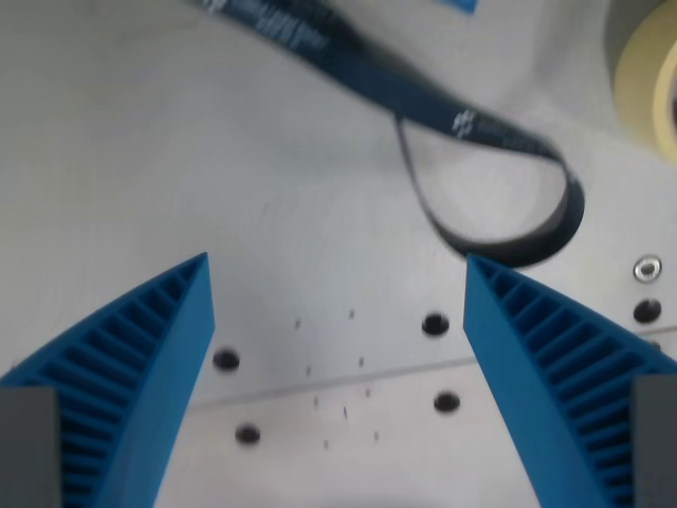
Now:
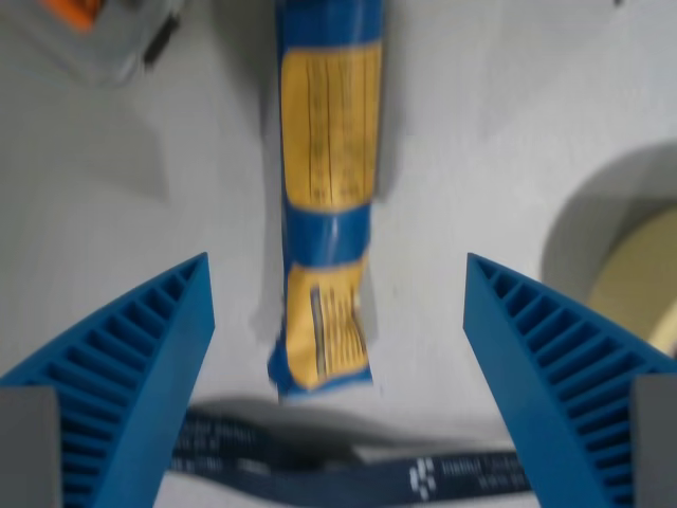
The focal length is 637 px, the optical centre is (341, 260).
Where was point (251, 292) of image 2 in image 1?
out of view
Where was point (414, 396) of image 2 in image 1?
[480, 61]
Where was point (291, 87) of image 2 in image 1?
out of view
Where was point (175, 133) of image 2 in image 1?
out of view
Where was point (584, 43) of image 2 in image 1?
out of view
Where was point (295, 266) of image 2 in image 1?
out of view
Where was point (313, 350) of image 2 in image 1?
out of view
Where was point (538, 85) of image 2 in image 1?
out of view
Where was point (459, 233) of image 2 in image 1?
out of view
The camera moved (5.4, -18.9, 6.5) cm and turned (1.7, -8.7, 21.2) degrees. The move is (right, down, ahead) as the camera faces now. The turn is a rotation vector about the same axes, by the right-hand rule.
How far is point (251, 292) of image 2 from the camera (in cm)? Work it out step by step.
In image 1: out of view, so can't triangulate
Estimated depth ≈ 26.0 cm
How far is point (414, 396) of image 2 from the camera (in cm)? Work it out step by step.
In image 1: (480, 61)
Lens distortion: small
Corrected for the turn = (480, 61) rotated by (-1.7, 8.7, -21.2) degrees = (499, 19)
Disparity in y = 19 - 396 = -377 px
Pixels from centre = 19 - 260 = -241 px
Depth = (focal length × move down - pixels from centre × move ahead) / disparity = (637 × (-18.9) - (-241) × 6.5) / (-377) = (-12039.3 - (-1566.5)) / (-377) = -10472.8 / (-377) = 27.8 cm
